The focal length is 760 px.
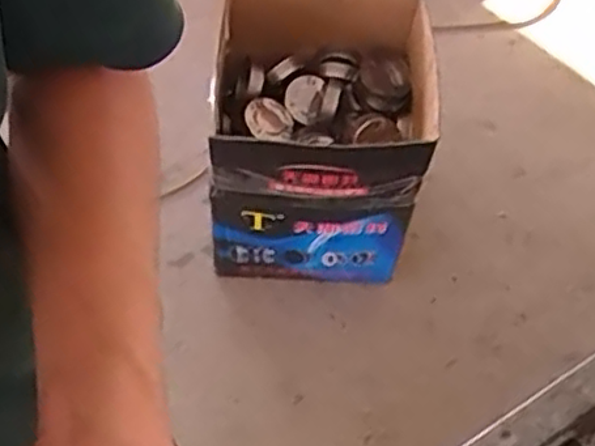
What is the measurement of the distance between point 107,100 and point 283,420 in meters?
1.186

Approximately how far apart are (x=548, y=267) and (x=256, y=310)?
2.156 feet

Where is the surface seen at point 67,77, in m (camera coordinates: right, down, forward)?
(-0.121, -0.076, 0.398)

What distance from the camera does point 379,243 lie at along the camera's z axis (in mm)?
1488

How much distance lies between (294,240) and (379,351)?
30.1 cm

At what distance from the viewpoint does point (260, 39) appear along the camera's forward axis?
1552 mm

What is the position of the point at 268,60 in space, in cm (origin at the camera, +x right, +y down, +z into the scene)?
(-6.0, -33.7, 157.5)

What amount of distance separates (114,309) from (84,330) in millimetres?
15

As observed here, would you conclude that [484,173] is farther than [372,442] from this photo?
Yes

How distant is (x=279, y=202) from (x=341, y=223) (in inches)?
5.16

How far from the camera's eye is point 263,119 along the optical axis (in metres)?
1.505

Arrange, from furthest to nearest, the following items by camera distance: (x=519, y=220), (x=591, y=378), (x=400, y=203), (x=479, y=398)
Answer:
1. (x=519, y=220)
2. (x=479, y=398)
3. (x=400, y=203)
4. (x=591, y=378)

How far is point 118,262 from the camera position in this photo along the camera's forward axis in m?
0.333

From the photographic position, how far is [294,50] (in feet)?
5.073

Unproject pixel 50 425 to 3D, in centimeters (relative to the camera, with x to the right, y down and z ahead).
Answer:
(-9.9, 8.1, 30.4)

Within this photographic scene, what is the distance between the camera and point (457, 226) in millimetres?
1856

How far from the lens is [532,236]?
1.734 m

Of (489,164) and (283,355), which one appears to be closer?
(283,355)

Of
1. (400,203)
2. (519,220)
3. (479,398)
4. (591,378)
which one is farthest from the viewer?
(519,220)

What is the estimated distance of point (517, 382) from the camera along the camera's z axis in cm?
154.1

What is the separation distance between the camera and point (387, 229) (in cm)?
143.6

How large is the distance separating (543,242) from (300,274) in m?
0.569

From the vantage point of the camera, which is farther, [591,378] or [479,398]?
[479,398]
